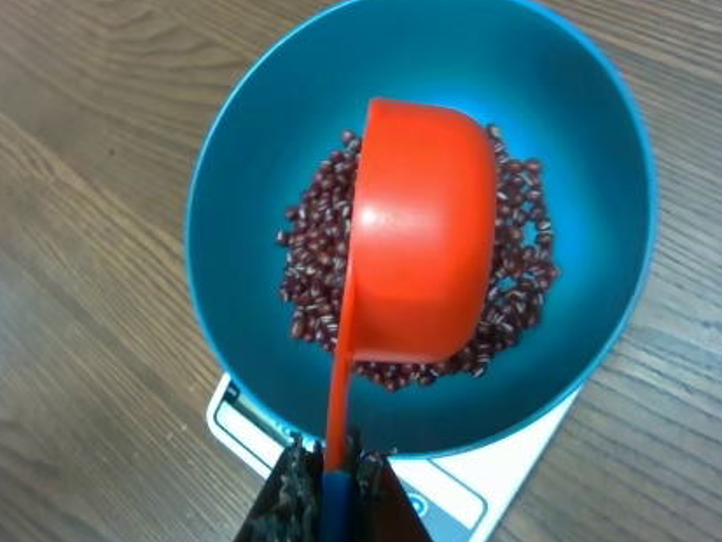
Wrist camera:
what depth is the point at <313, 485> at
Spell it out. seventy-seven millimetres
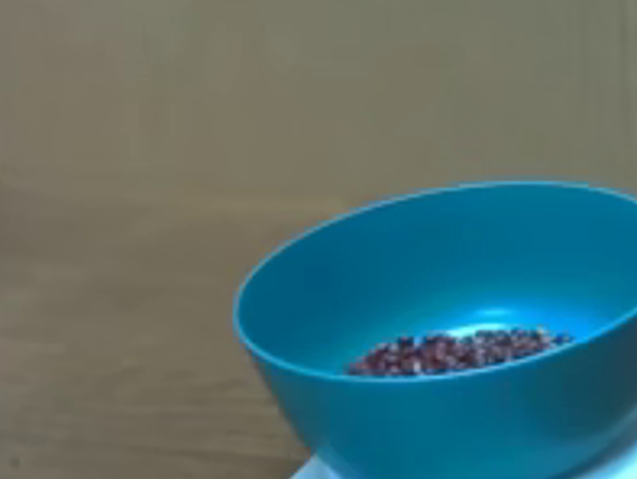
what depth is the point at <156, 370> at
Spell it out. six hundred millimetres
